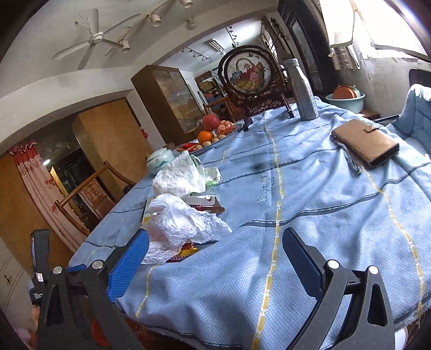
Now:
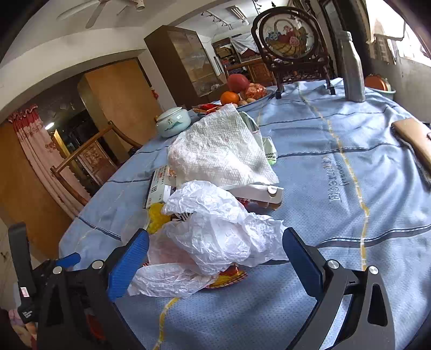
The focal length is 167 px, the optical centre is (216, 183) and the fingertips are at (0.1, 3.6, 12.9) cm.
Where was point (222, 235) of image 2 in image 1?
[177, 219]
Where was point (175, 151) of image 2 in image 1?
[156, 182]
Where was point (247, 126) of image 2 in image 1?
[194, 163]
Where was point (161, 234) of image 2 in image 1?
[148, 225]
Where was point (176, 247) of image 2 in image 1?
[156, 231]
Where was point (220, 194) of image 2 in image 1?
[175, 198]
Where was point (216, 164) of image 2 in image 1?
[175, 186]
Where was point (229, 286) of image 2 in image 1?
[188, 256]
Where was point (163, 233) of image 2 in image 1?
[149, 224]
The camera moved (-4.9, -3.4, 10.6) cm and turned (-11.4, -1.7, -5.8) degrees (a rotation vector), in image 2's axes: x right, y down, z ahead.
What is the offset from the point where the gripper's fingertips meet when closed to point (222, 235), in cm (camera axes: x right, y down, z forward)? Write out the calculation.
Match in image 1: (177, 219)
Lens distortion: small
With the camera's turn undone = (177, 219) rotated by (11.4, 1.7, 5.8) degrees = (181, 181)
Shift in y = 181 - 235 = -54 px
Pixels from centre = 181 - 183 = -2 px
Depth = (focal length * move down - pixels from centre * move ahead) / shift = (167 * (-3.4) - (-2) * 10.6) / (-54) = (-567.8 - (-21.2)) / (-54) = -546.6 / (-54) = 10.1 cm
Right of the camera ~ 0.4 cm
Down from the camera ~ 3.3 cm
From the fingertips = (right, down, depth) - fingertips = (0.4, 3.3, 10.1) - (0.1, 3.6, 12.9) = (0.3, -0.3, -2.8) cm
Between the fingers? maybe
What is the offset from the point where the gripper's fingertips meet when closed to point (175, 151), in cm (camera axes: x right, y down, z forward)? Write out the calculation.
Match in image 1: (156, 182)
Lens distortion: too large to triangulate
Depth ~ 15.9 cm
Right of the camera ~ -4.1 cm
Down from the camera ~ -3.2 cm
From the fingertips = (right, down, depth) - fingertips = (-4.1, -3.2, 15.9) - (0.1, 3.6, 12.9) = (-4.2, -6.8, 3.0) cm
Between the fingers? no
